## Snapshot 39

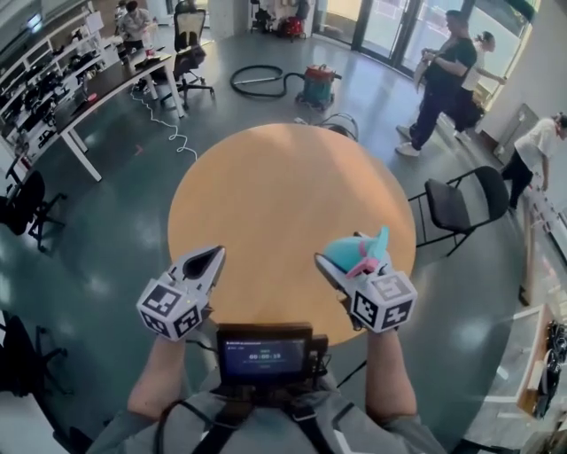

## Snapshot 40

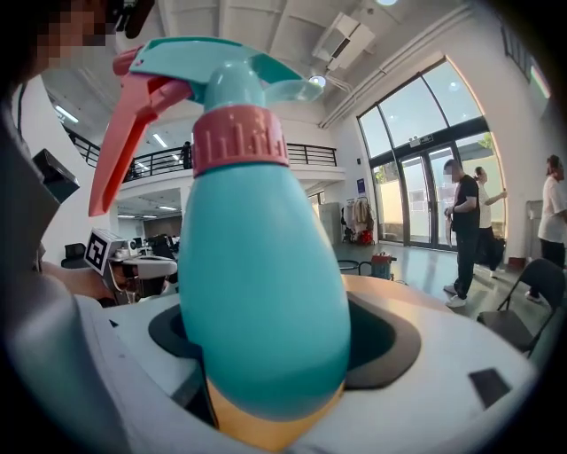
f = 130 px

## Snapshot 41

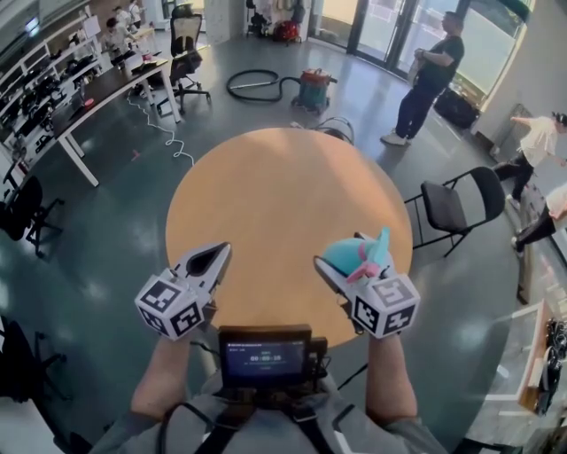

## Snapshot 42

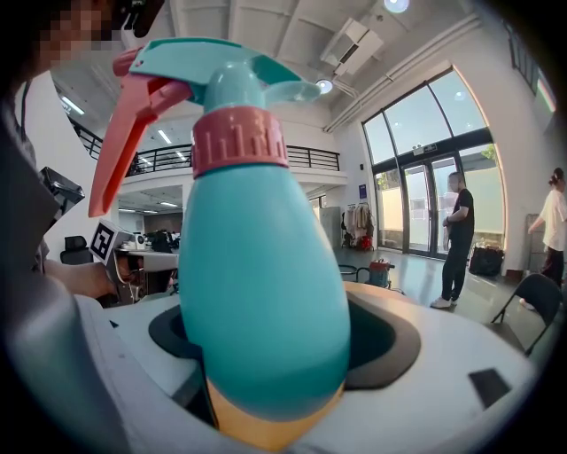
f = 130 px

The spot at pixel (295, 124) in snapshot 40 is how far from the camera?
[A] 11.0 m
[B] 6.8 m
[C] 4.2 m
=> [C] 4.2 m
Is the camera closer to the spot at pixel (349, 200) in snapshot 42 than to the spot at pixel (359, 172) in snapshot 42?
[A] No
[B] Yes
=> [A] No
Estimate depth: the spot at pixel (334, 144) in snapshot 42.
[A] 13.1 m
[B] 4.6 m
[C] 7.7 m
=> [B] 4.6 m
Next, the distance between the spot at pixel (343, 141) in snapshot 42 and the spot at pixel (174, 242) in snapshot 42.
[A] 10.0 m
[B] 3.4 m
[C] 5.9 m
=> [A] 10.0 m
